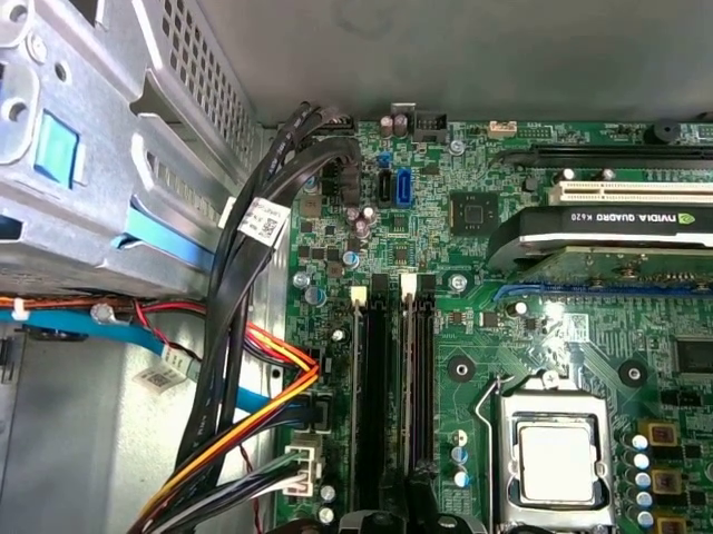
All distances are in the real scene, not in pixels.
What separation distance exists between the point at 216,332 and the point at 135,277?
3.4 centimetres

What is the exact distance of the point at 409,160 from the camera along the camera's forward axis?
210mm

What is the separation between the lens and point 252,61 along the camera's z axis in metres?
0.181

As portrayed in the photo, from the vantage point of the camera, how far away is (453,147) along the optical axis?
0.688 ft

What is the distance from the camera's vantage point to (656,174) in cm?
20.5

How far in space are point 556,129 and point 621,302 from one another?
8.7 centimetres

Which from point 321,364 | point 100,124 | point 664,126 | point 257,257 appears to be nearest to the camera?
point 100,124

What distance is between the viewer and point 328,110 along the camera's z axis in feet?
0.633

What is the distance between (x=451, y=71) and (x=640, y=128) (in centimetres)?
10.2

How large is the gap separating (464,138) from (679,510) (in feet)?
0.609

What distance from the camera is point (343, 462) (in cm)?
18.8

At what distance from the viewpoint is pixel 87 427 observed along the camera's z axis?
212mm

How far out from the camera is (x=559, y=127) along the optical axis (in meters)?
0.212

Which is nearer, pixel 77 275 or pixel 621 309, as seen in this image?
pixel 77 275

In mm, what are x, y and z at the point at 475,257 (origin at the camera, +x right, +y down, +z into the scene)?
(55, -7, 203)

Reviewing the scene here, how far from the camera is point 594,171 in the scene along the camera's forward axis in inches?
8.06

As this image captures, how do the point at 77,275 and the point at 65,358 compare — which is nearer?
the point at 77,275

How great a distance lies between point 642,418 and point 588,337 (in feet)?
0.133

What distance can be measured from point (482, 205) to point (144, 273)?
14.9cm

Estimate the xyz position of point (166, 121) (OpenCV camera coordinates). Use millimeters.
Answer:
(-59, -47, 137)

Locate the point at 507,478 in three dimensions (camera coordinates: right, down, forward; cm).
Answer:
(6.4, 8.6, 18.3)

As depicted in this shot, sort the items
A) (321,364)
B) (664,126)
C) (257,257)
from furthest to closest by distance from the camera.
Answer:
(664,126) → (321,364) → (257,257)

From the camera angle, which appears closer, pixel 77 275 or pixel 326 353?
pixel 77 275
